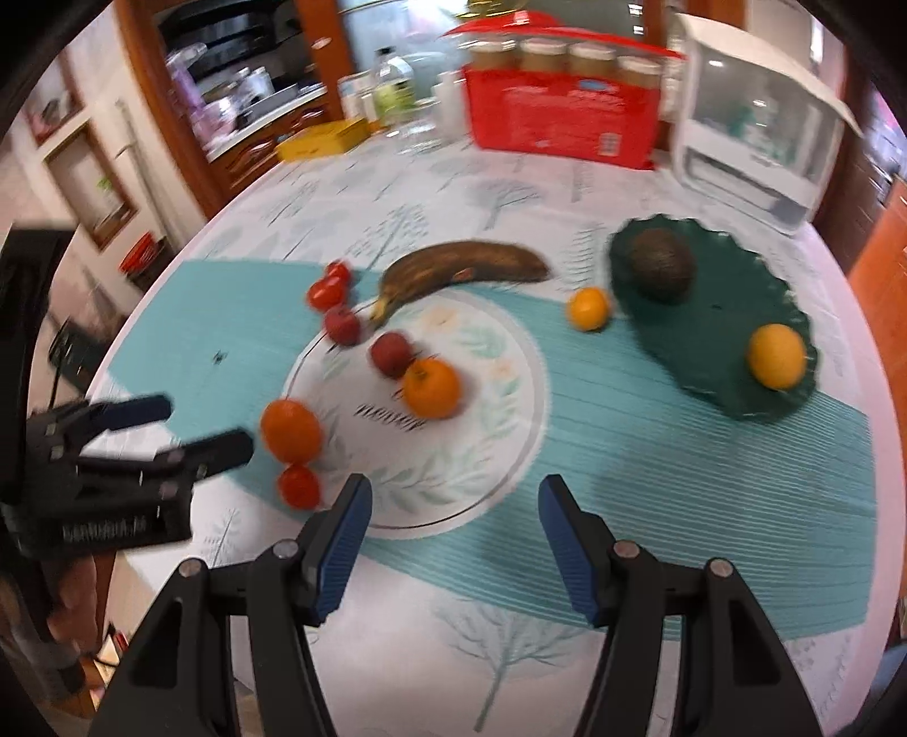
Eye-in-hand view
> To drag the dark green scalloped plate @ <700, 336> away from the centre of the photo, which way should it be pulled, left or right?
right
> Suppose two copies of the dark green scalloped plate @ <700, 336> slid sideways at the same speed in opposite directions. Which way, right or left, is the one that exits the photo first going?
right
